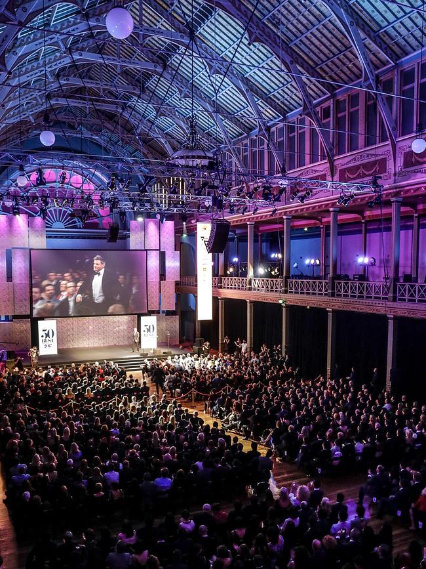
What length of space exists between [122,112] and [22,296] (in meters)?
11.5

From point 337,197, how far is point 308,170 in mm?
2357

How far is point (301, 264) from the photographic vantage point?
28453 mm

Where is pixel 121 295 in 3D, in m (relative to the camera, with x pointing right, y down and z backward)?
(-5.21, 0.60, -26.88)

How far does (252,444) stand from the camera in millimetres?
10672

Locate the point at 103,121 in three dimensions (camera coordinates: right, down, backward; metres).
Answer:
(-6.36, -9.42, -27.31)

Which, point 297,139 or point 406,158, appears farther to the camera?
point 297,139

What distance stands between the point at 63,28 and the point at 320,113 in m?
10.9

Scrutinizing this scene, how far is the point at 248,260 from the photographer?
2567 centimetres

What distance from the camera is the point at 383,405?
14.9 meters

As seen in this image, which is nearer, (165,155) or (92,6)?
(92,6)

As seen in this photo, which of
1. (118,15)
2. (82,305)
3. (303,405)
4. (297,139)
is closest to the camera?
(118,15)

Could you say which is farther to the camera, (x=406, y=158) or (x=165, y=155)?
(x=165, y=155)

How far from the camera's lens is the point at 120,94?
24.8 m

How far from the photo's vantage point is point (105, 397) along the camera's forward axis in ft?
53.2

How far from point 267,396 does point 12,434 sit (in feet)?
25.9

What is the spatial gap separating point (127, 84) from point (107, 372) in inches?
584

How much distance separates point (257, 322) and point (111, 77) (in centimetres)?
1547

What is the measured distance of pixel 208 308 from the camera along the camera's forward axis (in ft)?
77.0

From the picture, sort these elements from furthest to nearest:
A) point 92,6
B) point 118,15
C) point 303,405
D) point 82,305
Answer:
1. point 82,305
2. point 92,6
3. point 303,405
4. point 118,15

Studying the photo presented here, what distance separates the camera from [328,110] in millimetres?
20125

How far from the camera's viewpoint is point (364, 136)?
18.4 metres

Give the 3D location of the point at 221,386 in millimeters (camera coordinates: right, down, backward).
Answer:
(346, 3972, -18422)
